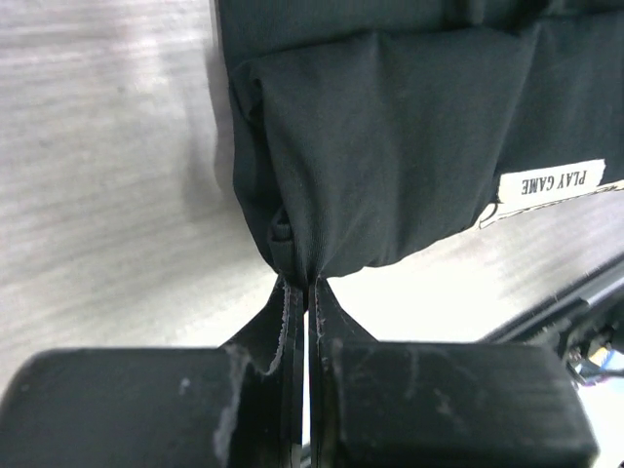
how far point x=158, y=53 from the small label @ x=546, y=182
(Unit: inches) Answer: 7.5 in
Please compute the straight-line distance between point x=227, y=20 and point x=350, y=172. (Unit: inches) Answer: 2.7 in
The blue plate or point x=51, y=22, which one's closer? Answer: No blue plate visible
